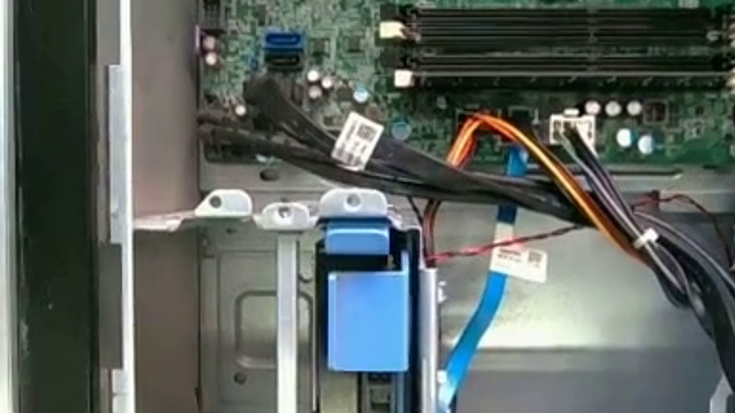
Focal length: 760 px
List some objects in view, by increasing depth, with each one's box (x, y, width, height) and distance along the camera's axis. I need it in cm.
- blue plastic latch: [323, 220, 68, 36], 19.3 cm
- blue plastic latch: [326, 264, 84, 109], 19.8 cm
- black RAM module: [380, 6, 355, 46], 32.5 cm

